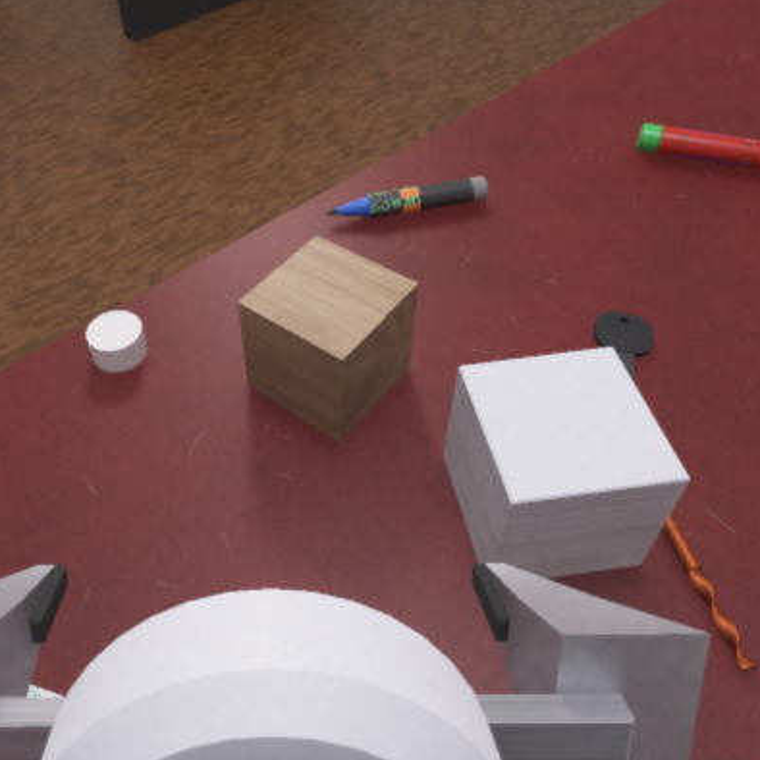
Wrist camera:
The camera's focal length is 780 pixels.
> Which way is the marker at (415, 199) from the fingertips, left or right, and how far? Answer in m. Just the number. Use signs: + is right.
0.079
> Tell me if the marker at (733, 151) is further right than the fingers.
yes
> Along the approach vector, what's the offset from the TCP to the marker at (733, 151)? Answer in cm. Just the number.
29.2
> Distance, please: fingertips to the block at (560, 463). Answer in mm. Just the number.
119
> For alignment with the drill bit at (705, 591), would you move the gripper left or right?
right
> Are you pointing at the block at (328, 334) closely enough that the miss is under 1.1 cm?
no
